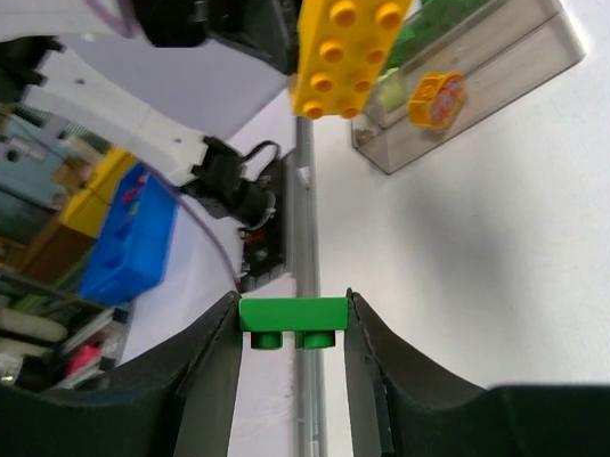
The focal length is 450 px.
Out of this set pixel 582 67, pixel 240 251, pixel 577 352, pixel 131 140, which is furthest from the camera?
pixel 240 251

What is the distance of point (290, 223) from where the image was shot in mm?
634

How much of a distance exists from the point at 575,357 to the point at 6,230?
5.245m

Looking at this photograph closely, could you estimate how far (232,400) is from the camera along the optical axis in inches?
4.54

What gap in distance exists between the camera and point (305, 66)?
0.561 feet

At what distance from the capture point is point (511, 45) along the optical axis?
48.3 centimetres

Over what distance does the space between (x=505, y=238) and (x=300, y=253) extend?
27.8 centimetres

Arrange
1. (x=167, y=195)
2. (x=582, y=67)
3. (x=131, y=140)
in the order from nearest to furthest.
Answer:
1. (x=582, y=67)
2. (x=131, y=140)
3. (x=167, y=195)

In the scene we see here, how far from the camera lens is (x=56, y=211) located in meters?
4.536

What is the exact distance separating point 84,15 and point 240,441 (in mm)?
451

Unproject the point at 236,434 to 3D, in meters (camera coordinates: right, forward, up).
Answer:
(-0.080, 0.512, -0.242)

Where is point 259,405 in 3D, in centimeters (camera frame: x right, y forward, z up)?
(-5.3, 50.8, -20.5)

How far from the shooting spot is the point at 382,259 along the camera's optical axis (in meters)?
0.477

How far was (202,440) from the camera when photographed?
0.085 m

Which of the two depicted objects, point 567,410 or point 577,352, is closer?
point 567,410

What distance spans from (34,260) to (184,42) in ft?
14.598

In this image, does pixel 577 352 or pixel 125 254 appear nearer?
pixel 577 352

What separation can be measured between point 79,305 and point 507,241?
310.5 centimetres

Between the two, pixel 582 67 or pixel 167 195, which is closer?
pixel 582 67

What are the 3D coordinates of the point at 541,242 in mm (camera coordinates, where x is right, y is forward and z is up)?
(191, 355, -11)

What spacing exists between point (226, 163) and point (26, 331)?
1714 mm

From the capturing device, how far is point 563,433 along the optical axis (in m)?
0.030

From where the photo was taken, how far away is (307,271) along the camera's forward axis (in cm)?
56.3
